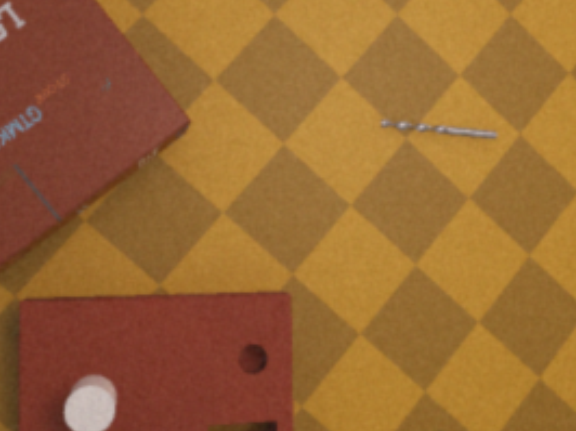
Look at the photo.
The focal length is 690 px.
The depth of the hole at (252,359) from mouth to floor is 8 mm.
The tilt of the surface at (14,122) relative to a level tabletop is 0°.
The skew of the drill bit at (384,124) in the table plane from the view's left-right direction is 4°.
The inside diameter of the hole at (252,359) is 11 mm.
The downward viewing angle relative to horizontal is 77°.
